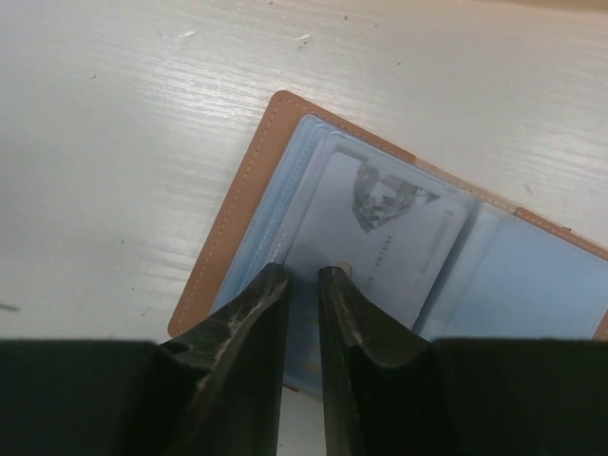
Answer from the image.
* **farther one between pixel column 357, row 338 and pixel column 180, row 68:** Pixel column 180, row 68
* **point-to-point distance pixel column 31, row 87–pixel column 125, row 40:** 4.0 cm
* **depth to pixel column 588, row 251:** 15.9 cm
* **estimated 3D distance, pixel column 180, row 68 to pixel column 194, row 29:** 1.5 cm
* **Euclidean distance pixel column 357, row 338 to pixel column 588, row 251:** 12.9 cm
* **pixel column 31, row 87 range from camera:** 15.4 cm
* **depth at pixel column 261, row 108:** 15.5 cm
